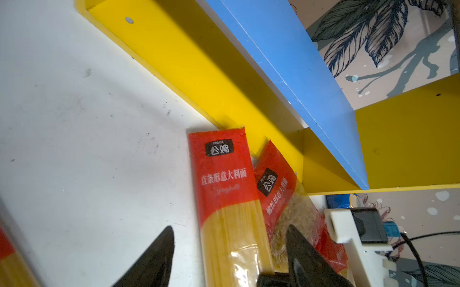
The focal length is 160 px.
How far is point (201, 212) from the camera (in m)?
0.21
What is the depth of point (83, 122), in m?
0.17
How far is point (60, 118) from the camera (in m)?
0.17
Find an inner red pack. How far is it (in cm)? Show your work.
Location: (224, 180)
Edge pixels: (194, 180), (252, 170)
Size in pixels = √((252 − 194)² + (180 − 170)²) = 59 px
True size ≈ 8.3 cm
Distance = focal length × true size ÷ size in pixels = 160 × 8.3 ÷ 59 = 22.5 cm
